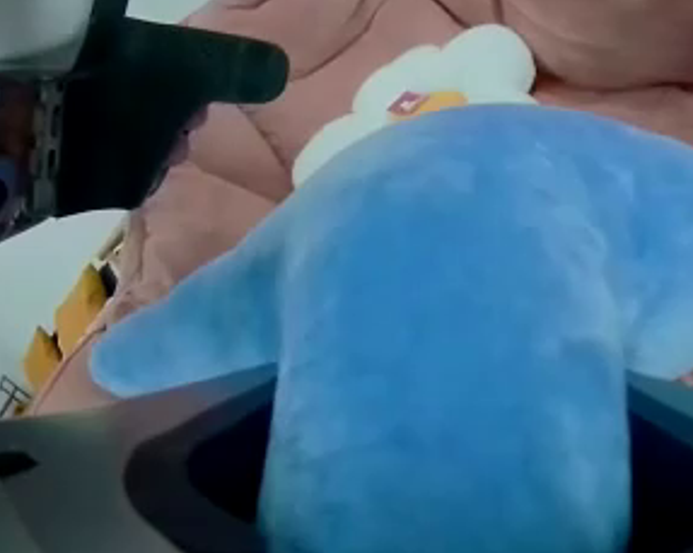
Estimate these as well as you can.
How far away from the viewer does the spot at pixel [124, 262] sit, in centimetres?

36.6 cm.

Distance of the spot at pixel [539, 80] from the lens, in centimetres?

34.3 cm.

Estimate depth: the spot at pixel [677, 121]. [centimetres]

17.4 cm.

